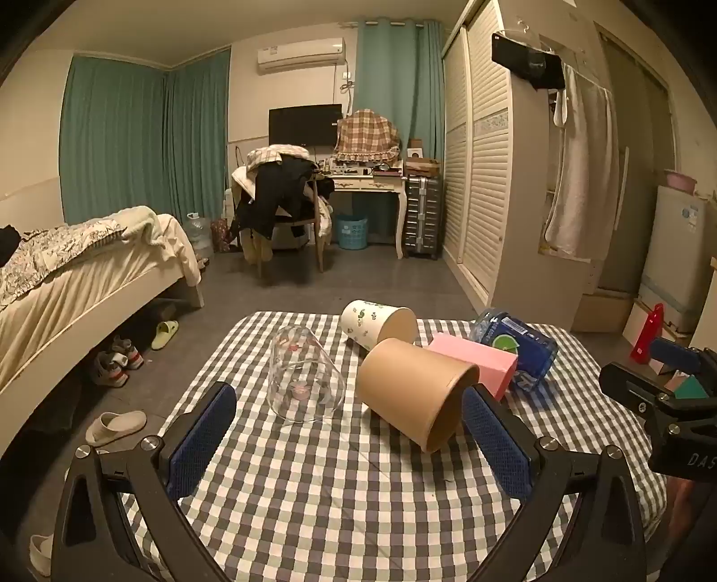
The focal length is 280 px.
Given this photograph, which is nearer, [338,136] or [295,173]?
[295,173]

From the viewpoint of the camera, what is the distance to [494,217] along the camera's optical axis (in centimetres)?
129.1

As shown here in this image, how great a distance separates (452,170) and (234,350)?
2.32m

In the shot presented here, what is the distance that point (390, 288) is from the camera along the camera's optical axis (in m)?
1.82

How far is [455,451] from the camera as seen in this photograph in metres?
0.22

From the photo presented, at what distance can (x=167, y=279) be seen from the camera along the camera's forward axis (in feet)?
3.96

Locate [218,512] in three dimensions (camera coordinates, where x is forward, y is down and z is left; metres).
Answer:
(0.156, 0.164, 0.104)

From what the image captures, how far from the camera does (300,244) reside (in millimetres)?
2424

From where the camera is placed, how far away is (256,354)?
349mm

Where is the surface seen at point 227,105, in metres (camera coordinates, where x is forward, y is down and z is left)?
(2.264, -2.263, 1.362)

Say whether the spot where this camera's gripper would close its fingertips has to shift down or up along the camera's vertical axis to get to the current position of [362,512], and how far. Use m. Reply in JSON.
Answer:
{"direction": "down", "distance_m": 0.124}

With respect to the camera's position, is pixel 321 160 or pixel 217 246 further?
pixel 217 246

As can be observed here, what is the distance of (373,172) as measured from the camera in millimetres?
2108

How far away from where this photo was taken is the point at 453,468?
0.20 metres

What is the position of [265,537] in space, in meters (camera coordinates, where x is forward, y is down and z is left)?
(0.143, 0.170, 0.061)

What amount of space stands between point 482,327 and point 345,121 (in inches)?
101.06

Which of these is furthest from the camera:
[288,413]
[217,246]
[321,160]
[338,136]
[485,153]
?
[217,246]

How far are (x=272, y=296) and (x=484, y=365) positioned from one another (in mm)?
1588

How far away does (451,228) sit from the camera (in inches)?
83.84

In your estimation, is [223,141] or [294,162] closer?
[294,162]

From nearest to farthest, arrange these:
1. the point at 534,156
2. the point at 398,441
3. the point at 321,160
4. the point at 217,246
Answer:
1. the point at 398,441
2. the point at 534,156
3. the point at 321,160
4. the point at 217,246

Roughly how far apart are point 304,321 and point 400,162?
230.3 cm

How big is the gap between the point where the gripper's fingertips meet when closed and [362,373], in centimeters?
11.8

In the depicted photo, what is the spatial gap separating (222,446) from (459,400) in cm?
23.8

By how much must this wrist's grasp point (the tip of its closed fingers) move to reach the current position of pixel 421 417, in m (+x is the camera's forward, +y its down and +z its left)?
(0.061, 0.049, -0.055)

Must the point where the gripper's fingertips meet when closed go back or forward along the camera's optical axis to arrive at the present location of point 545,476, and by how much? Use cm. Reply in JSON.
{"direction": "back", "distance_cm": 8.4}

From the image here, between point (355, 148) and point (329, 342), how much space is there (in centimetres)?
235.4
